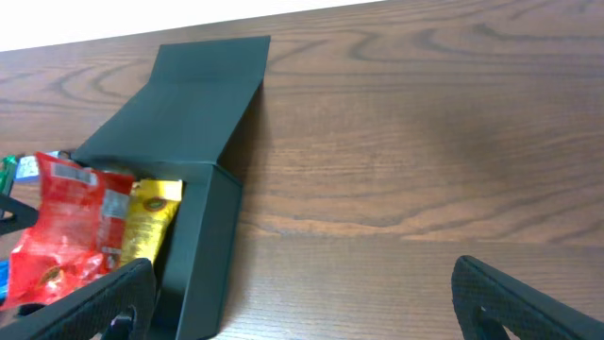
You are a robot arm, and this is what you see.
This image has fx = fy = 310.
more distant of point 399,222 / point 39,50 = Point 39,50
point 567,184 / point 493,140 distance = 84 mm
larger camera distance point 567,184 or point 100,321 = Point 567,184
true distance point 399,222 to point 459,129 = 135 mm
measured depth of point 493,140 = 353 mm
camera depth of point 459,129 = 367 mm
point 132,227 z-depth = 378 mm
